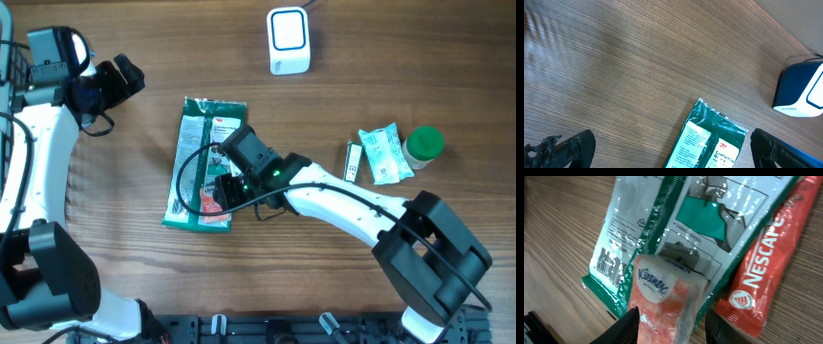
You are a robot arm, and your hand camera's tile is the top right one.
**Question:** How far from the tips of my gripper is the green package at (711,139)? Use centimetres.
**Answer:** 20.6

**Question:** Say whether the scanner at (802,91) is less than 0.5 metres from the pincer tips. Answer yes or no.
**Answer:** yes

